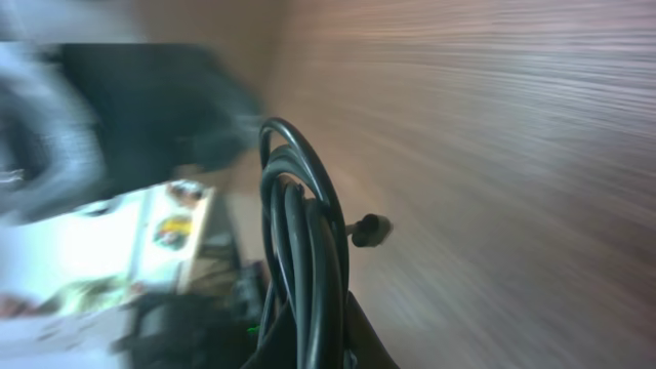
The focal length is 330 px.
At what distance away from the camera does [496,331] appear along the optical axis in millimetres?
173

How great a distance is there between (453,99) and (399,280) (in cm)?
13.6

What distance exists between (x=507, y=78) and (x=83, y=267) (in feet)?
9.278

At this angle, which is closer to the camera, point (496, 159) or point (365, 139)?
point (496, 159)

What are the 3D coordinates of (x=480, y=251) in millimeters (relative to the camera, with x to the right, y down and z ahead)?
(90, 39, 191)

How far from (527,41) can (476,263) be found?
0.132 m

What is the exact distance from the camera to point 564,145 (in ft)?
0.530

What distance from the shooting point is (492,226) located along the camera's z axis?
0.188m

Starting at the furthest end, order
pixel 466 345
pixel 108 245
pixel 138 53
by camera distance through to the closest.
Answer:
1. pixel 108 245
2. pixel 466 345
3. pixel 138 53

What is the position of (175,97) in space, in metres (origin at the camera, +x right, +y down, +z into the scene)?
(-0.071, -0.041, 0.157)

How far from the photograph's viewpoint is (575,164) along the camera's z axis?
155 mm

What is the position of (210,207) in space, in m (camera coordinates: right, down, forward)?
(-0.723, 0.151, 2.106)

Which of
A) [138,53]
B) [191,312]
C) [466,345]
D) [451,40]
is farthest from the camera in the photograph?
[191,312]

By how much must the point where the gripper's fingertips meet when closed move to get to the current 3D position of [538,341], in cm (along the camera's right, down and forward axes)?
(10.1, 3.9, 6.0)

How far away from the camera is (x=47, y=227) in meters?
2.151

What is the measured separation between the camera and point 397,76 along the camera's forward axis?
300 millimetres

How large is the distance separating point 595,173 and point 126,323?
0.397 metres

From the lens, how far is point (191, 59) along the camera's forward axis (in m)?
0.158

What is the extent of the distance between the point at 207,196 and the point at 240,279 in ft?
5.436

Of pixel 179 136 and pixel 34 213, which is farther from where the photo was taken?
pixel 179 136

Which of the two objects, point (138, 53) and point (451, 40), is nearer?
point (138, 53)

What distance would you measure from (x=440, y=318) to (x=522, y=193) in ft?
0.298

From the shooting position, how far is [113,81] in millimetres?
144

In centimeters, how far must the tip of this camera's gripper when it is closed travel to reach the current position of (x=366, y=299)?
19.4

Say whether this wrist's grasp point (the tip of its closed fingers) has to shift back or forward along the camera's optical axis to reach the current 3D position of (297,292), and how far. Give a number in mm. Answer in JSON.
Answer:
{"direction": "back", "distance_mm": 20}

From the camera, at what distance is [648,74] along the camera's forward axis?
13.8 centimetres

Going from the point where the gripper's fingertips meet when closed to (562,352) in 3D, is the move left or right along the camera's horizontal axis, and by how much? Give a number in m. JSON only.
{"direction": "right", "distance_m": 0.105}
